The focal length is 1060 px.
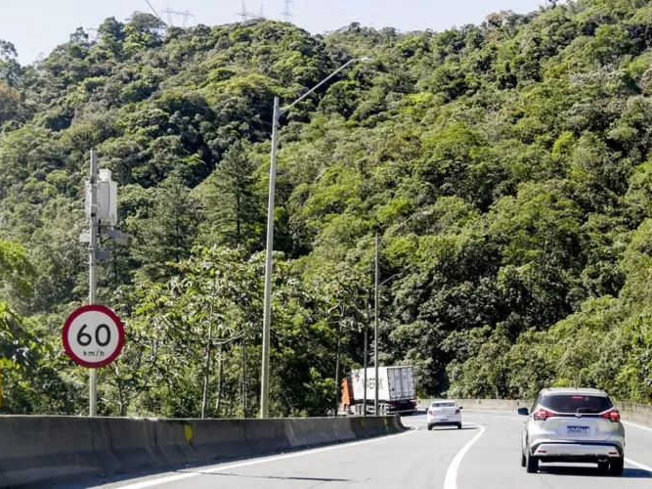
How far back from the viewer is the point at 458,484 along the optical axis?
50.6 ft

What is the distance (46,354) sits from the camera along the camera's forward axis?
4752 cm

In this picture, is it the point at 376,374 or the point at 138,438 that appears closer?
the point at 138,438

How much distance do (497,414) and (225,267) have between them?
78.1 ft

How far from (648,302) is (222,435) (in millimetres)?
48151

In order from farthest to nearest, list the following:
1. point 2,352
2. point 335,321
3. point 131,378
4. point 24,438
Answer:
point 335,321, point 131,378, point 2,352, point 24,438

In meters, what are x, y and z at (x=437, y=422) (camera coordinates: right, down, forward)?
(4.89, 7.78, 46.40)

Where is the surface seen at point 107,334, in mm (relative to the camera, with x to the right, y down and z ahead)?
(-2904, 1199, 14103)

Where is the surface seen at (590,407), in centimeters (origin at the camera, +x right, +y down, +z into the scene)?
(450, 276, 1793)

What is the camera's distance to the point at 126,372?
65.0 m

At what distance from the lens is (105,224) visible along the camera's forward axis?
17.0 meters

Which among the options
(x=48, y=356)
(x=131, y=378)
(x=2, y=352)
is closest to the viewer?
(x=2, y=352)

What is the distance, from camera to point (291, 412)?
71.5 m

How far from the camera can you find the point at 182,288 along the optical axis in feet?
194

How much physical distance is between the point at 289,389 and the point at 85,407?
52.7 feet

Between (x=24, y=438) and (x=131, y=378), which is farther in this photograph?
(x=131, y=378)

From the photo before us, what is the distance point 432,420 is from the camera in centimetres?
4677

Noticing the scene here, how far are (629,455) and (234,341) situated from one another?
39.7 metres

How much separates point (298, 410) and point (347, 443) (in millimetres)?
41194

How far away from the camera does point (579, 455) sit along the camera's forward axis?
17684mm

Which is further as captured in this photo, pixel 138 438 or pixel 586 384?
pixel 586 384

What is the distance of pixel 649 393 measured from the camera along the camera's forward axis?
60.7 meters

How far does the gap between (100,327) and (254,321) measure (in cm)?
4327
